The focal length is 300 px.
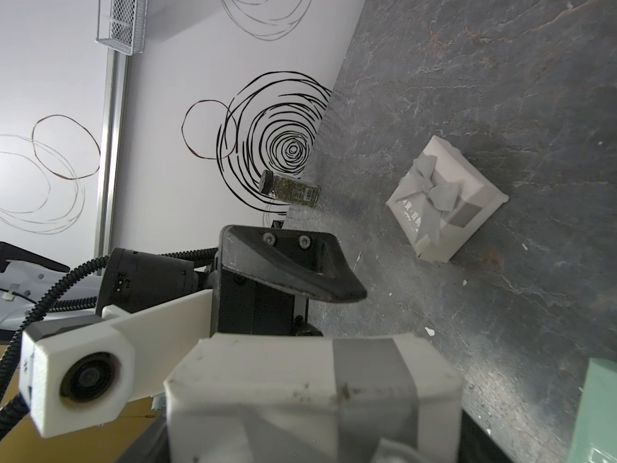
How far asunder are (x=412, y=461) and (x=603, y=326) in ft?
0.557

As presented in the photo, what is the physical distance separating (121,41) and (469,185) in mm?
556

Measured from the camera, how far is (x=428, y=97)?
1.096 ft

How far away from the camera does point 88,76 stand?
560mm

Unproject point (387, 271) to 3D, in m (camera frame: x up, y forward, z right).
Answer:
(-0.043, 0.337, 0.091)

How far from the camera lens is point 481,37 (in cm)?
28.1

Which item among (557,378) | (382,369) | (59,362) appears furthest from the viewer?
(557,378)

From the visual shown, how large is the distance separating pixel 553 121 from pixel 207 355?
0.853ft

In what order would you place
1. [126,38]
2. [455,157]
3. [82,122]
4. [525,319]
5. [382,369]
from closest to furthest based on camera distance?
[382,369]
[525,319]
[455,157]
[126,38]
[82,122]

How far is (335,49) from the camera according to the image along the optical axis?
24.56 inches

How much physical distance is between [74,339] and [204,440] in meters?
0.096

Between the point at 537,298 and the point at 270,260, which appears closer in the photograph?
the point at 270,260

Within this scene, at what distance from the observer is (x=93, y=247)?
27.65 inches

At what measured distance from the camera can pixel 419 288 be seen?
0.289 metres

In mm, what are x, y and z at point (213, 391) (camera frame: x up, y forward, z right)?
(-35, 69, -22)

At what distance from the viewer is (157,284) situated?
0.722ft

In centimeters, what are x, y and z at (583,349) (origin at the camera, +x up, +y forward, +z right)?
(-6.4, 16.6, 15.9)

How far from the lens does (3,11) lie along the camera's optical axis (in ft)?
1.645

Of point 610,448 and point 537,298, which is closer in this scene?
point 610,448

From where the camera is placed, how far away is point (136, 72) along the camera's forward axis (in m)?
0.572

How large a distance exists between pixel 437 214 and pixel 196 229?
2.075ft

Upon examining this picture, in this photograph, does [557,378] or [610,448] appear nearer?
[610,448]
